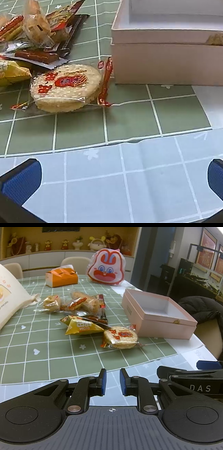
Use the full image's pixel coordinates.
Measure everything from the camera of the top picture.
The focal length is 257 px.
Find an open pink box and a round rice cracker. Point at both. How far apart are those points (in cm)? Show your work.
Open pink box: pixel (200, 40), depth ≈ 24.8 cm
Round rice cracker: pixel (66, 92), depth ≈ 25.2 cm
Offset in the image plane ≈ 14.5 cm
Depth offset = 25.2 − 24.8 = 0.4 cm
Distance = √(offset in the image plane² + depth offset²) = √(14.5² + 0.4²) = 14.5 cm
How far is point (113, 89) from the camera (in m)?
0.287
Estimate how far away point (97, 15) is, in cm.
44.7
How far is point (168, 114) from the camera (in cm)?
25.3
